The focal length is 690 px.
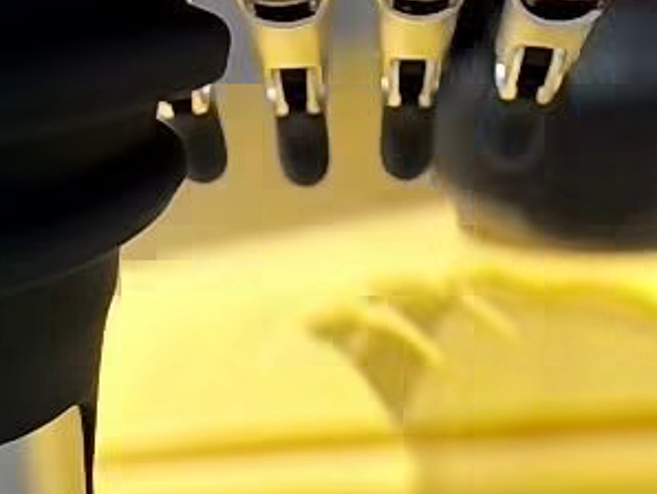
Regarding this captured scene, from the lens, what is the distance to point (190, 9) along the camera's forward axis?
6.4 cm

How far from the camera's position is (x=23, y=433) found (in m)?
0.07

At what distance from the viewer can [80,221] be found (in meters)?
0.06

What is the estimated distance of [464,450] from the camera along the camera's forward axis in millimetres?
179

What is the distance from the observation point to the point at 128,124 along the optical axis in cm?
6.5

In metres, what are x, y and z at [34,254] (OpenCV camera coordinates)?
(-0.024, 0.001, 0.058)

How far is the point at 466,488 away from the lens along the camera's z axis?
18.0 cm

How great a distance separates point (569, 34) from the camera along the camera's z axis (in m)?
0.14

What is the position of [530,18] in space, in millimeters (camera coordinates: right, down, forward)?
(38, -43, 133)

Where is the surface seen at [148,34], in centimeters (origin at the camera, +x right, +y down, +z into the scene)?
(-1.4, -1.7, 5.9)

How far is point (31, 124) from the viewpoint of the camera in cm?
5.4

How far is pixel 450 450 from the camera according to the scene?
18.0 cm
